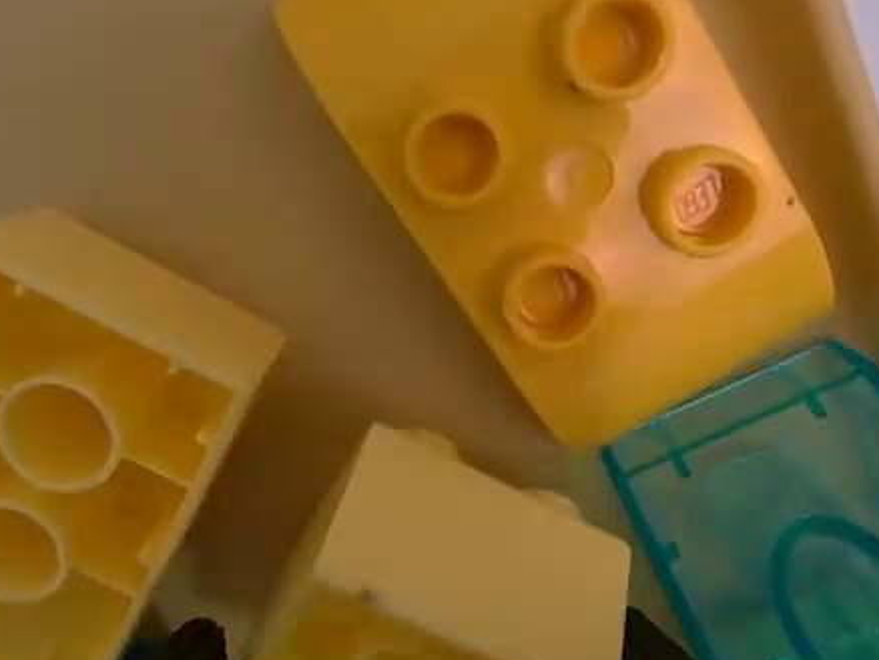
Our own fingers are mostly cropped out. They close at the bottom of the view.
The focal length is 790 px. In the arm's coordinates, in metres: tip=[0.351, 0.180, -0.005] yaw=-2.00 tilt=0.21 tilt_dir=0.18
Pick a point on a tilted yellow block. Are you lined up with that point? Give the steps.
Tilted yellow block: pixel (454, 568)
Where the gripper would land: (414, 656)
Gap right in the image: about 0.006 m
Gap up in the image: about 0.019 m
Image right, in the arm's axes = (cos(yaw), sin(yaw)) = (cos(-2.00), sin(-2.00)) = (-0.416, -0.909)
Image up, in the arm's axes = (-sin(yaw), cos(yaw)) = (0.909, -0.416)
Move = gap right * image right + gap up * image up = 0.006 * (-0.416, -0.909) + 0.019 * (0.909, -0.416) = (0.015, -0.013) m
Target = tip + move = (0.351, 0.180) + (0.015, -0.013) = (0.366, 0.167) m
Distance to move = sqrt(0.015^2 + (-0.013)^2) = 0.01985 m
Lined up (within 0.02 m)? 0.01985 < 0.02, so yes
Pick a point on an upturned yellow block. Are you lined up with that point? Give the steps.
Upturned yellow block: pixel (43, 448)
Where the gripper would land: (414, 656)
Gap right in the image: about -0.040 m
Gap up in the image: about 0.028 m
Image right, in the arm's axes = (cos(yaw), sin(yaw)) = (cos(-2.00), sin(-2.00)) = (-0.416, -0.909)
Image up, in the arm's axes = (-sin(yaw), cos(yaw)) = (0.909, -0.416)
Move = gap right * image right + gap up * image up = -0.040 * (-0.416, -0.909) + 0.028 * (0.909, -0.416) = (0.042, 0.025) m
Target = tip + move = (0.351, 0.180) + (0.042, 0.025) = (0.393, 0.205) m
Distance to move = sqrt(0.042^2 + 0.025^2) = 0.049 m
Lined up (within 0.02 m)? 0.049 >= 0.02, so no
